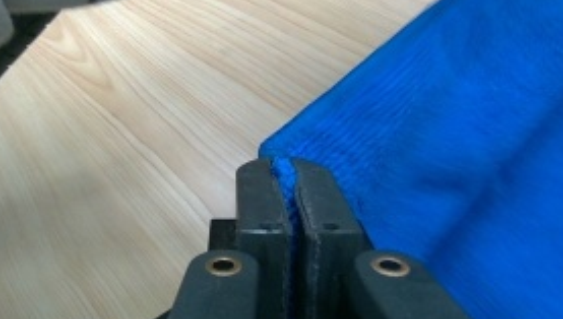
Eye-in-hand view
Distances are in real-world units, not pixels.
how far between point <51, 273> and point <102, 281> 0.025 m
how far between the cloth at <523, 175> and point <318, 311> 0.160 m
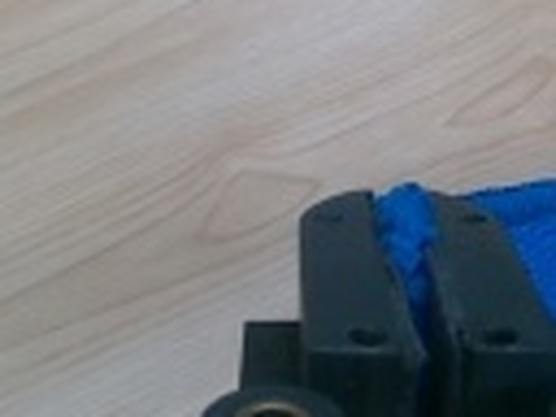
how far between point <393, 393> and point <171, 293> 0.130 m
how far between point <136, 110> and point <453, 275> 0.150 m
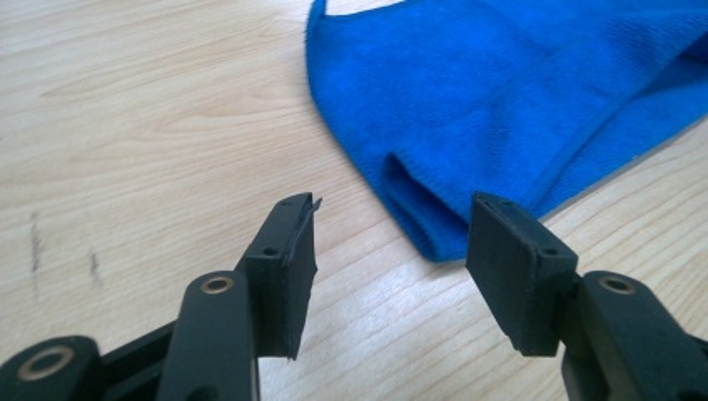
how far between the blue cloth at <520, 101> and point <378, 214> 0.103 m
how far between point <526, 34> and point <439, 251> 0.174 m
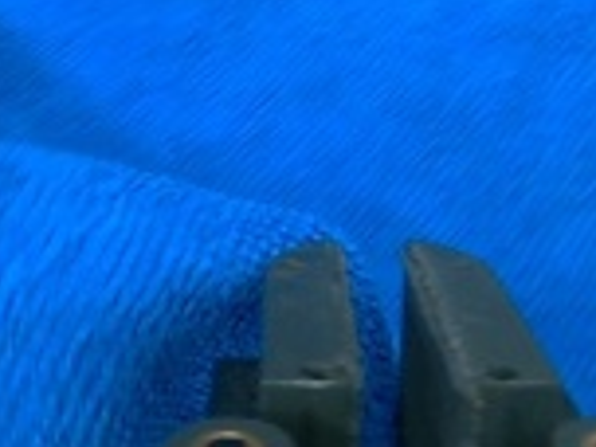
how far between point <413, 127> and the cloth at <488, 45> 0.025 m
how far between point <358, 397> and point <280, 103> 0.103 m
